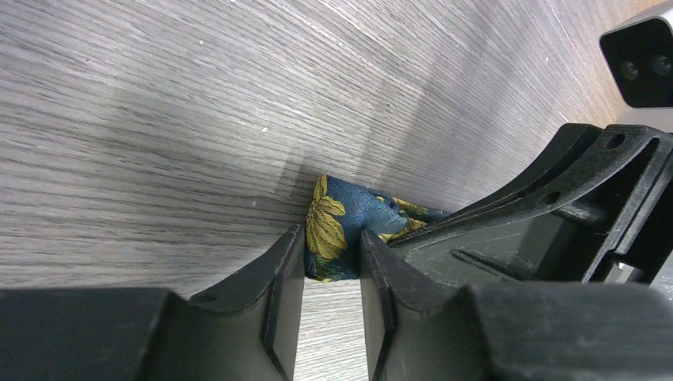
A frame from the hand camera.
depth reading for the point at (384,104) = 170mm.
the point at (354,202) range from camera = 141mm.
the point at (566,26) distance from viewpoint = 277mm.
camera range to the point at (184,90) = 111mm.
